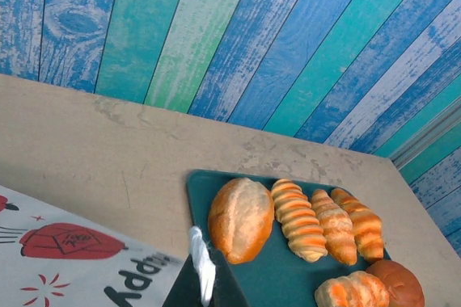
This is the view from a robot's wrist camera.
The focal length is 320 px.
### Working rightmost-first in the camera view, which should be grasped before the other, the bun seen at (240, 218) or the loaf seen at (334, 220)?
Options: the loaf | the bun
the loaf

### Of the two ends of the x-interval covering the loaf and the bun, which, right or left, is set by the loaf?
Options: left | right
right

